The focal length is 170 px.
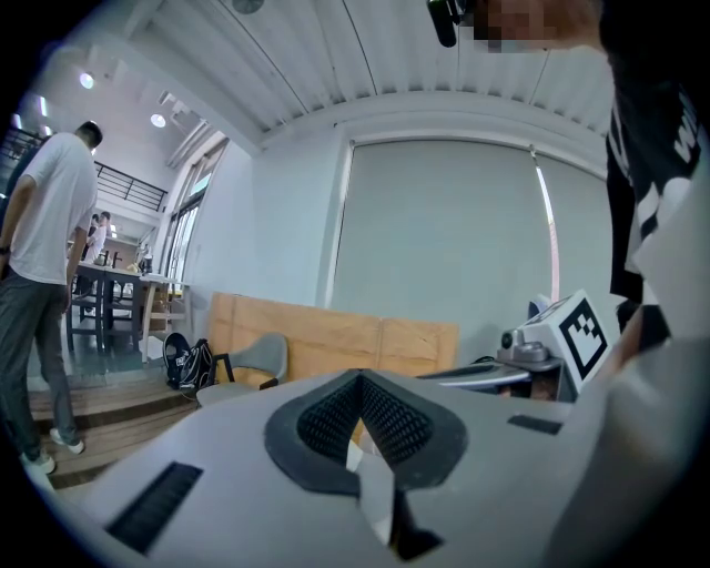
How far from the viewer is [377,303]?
1179 millimetres

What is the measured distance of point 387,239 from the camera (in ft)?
3.964

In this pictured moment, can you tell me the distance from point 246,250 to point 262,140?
137.7 centimetres

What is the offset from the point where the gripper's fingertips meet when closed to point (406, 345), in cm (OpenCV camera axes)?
(26.3, 27.7, 73.5)

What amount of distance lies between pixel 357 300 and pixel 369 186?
95.2 cm

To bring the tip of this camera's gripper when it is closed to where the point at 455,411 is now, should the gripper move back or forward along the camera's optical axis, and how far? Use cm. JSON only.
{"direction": "back", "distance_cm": 5.5}

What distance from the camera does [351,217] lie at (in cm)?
131.9

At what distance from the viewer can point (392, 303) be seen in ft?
3.774

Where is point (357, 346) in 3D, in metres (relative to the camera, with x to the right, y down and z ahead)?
(0.011, 0.358, 0.918)

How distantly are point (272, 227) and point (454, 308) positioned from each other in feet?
5.011

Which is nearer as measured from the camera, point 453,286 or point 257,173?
point 453,286

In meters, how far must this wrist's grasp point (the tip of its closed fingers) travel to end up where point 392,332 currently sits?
0.818

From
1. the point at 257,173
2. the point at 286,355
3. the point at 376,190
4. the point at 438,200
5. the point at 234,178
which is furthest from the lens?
the point at 234,178

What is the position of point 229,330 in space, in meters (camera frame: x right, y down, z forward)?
(-1.095, 0.400, 1.220)

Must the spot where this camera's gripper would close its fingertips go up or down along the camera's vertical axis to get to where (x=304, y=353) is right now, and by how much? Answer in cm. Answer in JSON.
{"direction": "down", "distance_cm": 39.4}

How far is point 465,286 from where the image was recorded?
3.321 ft

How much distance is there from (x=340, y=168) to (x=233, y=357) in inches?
65.48

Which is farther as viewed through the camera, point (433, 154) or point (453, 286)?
point (433, 154)

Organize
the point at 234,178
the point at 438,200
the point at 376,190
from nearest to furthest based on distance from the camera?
the point at 438,200
the point at 376,190
the point at 234,178

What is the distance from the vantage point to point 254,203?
1425 mm

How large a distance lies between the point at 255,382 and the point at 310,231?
120.9 centimetres

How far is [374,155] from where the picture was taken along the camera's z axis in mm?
1323

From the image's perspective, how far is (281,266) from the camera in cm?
119.8

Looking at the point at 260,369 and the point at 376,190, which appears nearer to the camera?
the point at 260,369

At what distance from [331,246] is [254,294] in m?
0.742

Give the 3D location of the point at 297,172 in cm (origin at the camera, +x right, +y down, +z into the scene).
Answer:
(-52.0, -100.2, 129.7)

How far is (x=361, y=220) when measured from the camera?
1.291 meters
